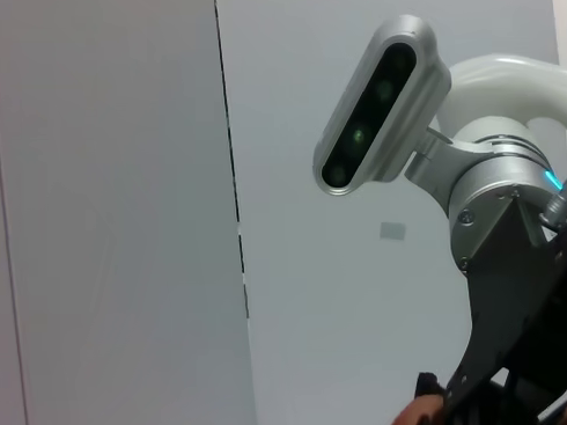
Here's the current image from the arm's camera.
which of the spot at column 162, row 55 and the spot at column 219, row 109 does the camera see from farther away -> spot at column 219, row 109
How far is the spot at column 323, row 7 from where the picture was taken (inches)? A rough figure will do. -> 34
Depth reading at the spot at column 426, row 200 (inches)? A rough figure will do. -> 33
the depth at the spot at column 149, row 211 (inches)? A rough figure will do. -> 28
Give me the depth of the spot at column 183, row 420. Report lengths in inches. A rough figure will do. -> 29
